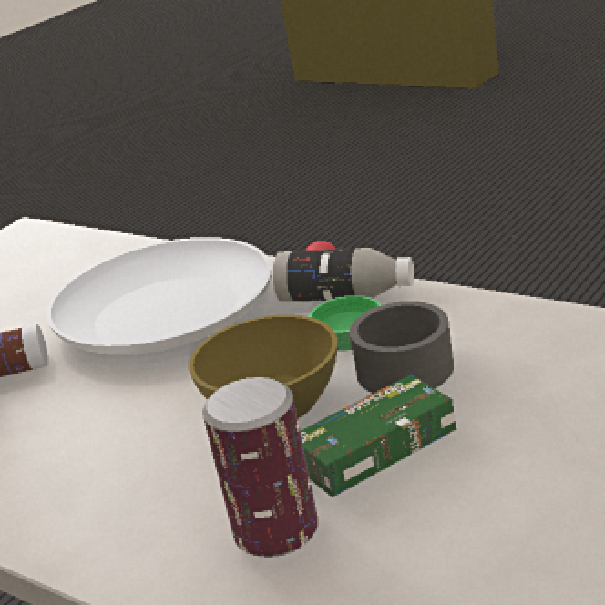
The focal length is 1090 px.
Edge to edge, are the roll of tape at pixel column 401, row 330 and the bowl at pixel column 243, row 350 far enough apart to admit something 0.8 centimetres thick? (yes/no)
Yes.

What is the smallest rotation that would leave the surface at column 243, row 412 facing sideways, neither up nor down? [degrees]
89

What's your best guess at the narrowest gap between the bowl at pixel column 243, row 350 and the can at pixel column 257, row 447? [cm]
8.4

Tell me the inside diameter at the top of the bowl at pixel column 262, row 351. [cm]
12.6

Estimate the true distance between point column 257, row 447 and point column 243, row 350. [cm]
27.9

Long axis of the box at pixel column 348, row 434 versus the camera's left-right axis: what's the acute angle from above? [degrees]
32

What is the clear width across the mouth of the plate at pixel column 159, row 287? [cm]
23.7

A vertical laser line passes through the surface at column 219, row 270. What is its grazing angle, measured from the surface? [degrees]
67

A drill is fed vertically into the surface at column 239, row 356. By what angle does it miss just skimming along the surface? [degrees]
28

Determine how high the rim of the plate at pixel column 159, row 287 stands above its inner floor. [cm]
3.0

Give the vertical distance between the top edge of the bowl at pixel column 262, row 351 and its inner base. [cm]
5.1

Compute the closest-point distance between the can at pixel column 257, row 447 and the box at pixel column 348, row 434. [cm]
2.1

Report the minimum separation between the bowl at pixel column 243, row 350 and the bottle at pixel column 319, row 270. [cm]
10.9

